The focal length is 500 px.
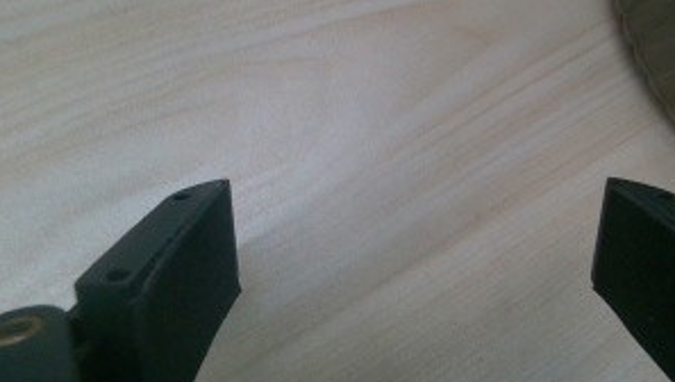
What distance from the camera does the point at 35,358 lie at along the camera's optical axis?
0.060 metres

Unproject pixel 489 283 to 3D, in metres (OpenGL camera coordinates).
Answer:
(0.042, -0.026, -0.135)

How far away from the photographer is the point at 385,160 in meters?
0.140

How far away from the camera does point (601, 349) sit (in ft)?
0.444

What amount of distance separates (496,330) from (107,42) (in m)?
0.131

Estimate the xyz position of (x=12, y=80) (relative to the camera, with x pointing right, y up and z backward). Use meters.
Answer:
(-0.083, 0.028, -0.130)

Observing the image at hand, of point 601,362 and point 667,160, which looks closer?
point 601,362

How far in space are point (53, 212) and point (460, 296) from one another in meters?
0.105

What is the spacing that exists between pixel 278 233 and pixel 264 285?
14 mm

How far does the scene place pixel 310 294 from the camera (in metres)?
0.128

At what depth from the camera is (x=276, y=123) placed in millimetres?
138

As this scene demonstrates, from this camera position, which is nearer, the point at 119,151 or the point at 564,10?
the point at 119,151

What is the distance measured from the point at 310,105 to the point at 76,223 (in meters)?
0.066

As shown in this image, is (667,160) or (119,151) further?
(667,160)

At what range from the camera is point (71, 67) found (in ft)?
0.437

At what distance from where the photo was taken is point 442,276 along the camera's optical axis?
0.439 ft

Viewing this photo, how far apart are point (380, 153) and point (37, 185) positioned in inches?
3.44

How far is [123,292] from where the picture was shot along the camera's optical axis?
66 mm

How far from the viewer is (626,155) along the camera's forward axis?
0.152m

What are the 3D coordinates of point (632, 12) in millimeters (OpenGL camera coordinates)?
(99, 60, -157)

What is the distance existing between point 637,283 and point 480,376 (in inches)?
2.30
